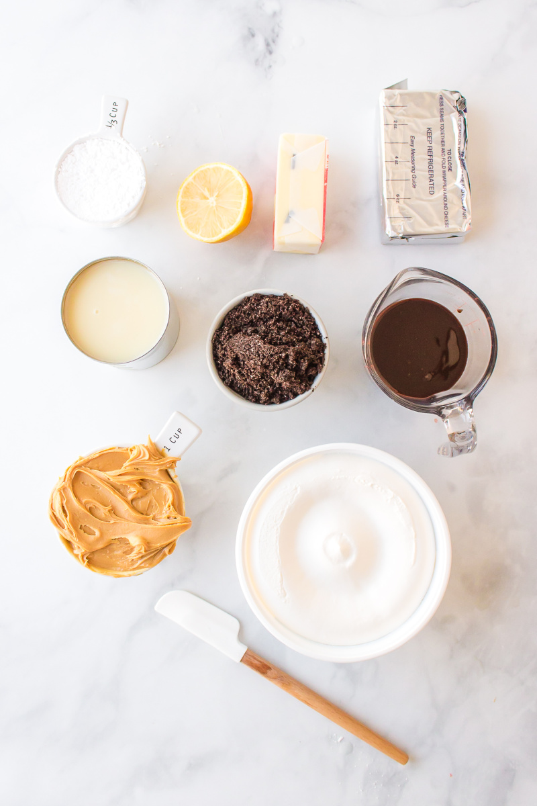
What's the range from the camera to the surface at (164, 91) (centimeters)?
The depth is 42.3 centimeters.
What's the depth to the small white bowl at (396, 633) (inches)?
Approximately 14.4 inches.
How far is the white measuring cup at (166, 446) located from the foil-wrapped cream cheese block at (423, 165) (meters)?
Roughly 0.261 meters.
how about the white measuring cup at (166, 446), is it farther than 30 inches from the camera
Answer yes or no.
No
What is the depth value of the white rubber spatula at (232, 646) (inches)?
Looks like 16.0 inches.
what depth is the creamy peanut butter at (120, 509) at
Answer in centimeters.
About 36.8 centimeters from the camera.
